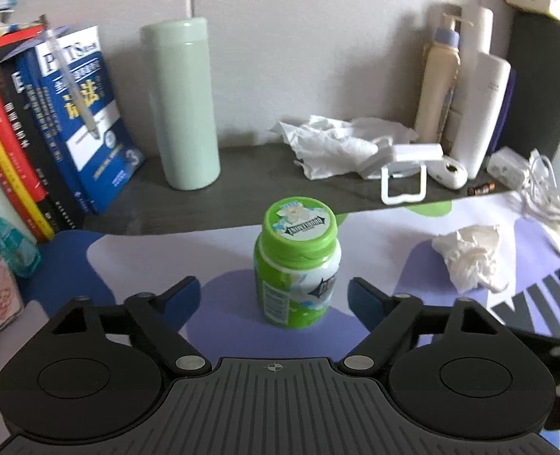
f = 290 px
the tall pale-green cylindrical flask seen at (180, 102) camera depth ... 220 millimeters
pixel (325, 42) farther than pixel (93, 162) by ... 42 millimeters
pixel (197, 112) camera distance ... 236 millimeters
the tall pale-green cylindrical flask seen at (180, 102) → pixel (325, 42) length ... 185 millimeters
estimated depth of pixel (179, 45) ... 186 millimeters
pixel (93, 162)–pixel (56, 292) distance ... 133 millimeters
depth of pixel (56, 292) ... 178 millimeters
estimated depth of pixel (250, 257) ... 222 millimeters
